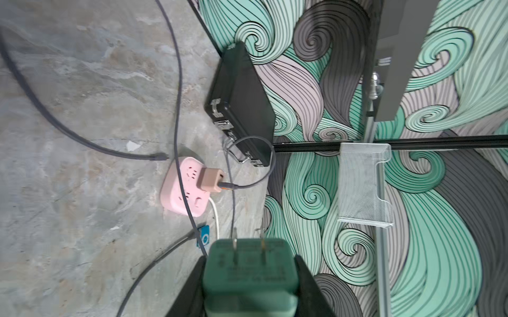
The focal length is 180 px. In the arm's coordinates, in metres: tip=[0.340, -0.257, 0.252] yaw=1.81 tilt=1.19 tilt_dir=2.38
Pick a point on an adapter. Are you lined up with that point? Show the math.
Adapter: pixel (250, 274)
Where the gripper would land if lowered vertically: (57, 216)
Offset right in the image: about -0.020 m (measured parallel to the ground, though from here the point appears right of the landing spot)
Offset up in the image: about 0.006 m (measured parallel to the ground, though from here the point appears below the landing spot)
Image right, in the arm's axes = (cos(yaw), sin(yaw)) = (cos(1.81), sin(1.81)) = (-0.237, 0.972)
Image up, in the arm's axes = (-sin(yaw), cos(yaw)) = (-0.972, -0.237)
Move = offset right * image right + offset up * image up = -0.020 * (-0.237, 0.972) + 0.006 * (-0.972, -0.237) = (-0.001, -0.021) m
Goal = tip + move = (0.340, -0.257) + (-0.001, -0.021) = (0.339, -0.278) m
Length of the move = sqrt((-0.001)^2 + (-0.021)^2) = 0.021 m
Lined up (within 0.02 m)? 0.021 >= 0.02, so no
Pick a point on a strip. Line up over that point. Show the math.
Strip: pixel (172, 194)
Where the gripper would land if lowered vertically: (57, 216)
Offset right in the image: about 0.129 m
Offset up in the image: about 0.012 m
Image right, in the arm's axes = (cos(yaw), sin(yaw)) = (cos(1.81), sin(1.81)) = (-0.237, 0.972)
Image up, in the arm's axes = (-sin(yaw), cos(yaw)) = (-0.972, -0.237)
Move = offset right * image right + offset up * image up = 0.129 * (-0.237, 0.972) + 0.012 * (-0.972, -0.237) = (-0.042, 0.123) m
Goal = tip + move = (0.340, -0.257) + (-0.042, 0.123) = (0.298, -0.134) m
Length of the move = sqrt((-0.042)^2 + 0.123^2) = 0.130 m
Already lined up (within 0.02 m)? 0.130 >= 0.02, so no
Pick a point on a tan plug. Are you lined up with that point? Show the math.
Tan plug: pixel (210, 179)
Where the gripper would land if lowered vertically: (57, 216)
Offset right in the image: about 0.185 m
Offset up in the image: about 0.034 m
Image right, in the arm's axes = (cos(yaw), sin(yaw)) = (cos(1.81), sin(1.81)) = (-0.237, 0.972)
Image up, in the arm's axes = (-sin(yaw), cos(yaw)) = (-0.972, -0.237)
Move = offset right * image right + offset up * image up = 0.185 * (-0.237, 0.972) + 0.034 * (-0.972, -0.237) = (-0.077, 0.172) m
Goal = tip + move = (0.340, -0.257) + (-0.077, 0.172) = (0.263, -0.085) m
Length of the move = sqrt((-0.077)^2 + 0.172^2) = 0.188 m
Lined up (within 0.02 m)? 0.188 >= 0.02, so no
